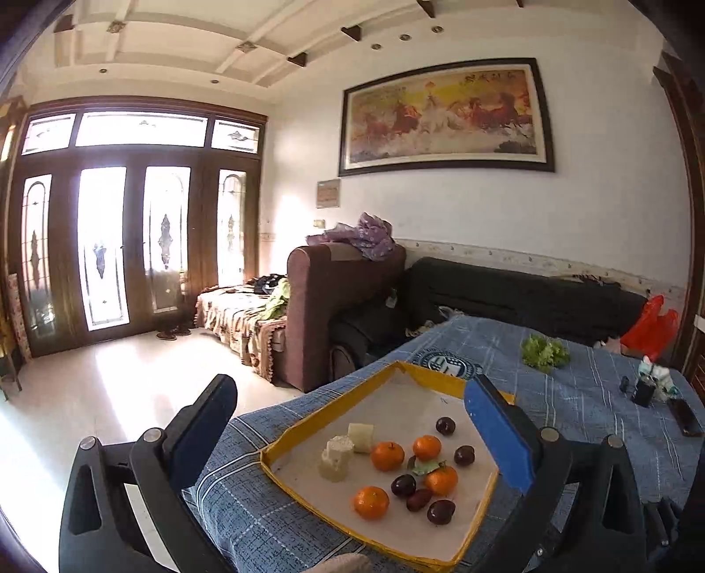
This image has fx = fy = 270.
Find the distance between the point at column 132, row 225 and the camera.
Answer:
200.5 cm
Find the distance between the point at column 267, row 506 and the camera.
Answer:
19.8 cm
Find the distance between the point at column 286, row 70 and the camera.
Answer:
218.3 cm
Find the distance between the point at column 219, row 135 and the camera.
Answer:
254.2 cm
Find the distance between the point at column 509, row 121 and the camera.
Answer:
138.2 cm
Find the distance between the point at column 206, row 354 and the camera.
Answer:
201.3 cm
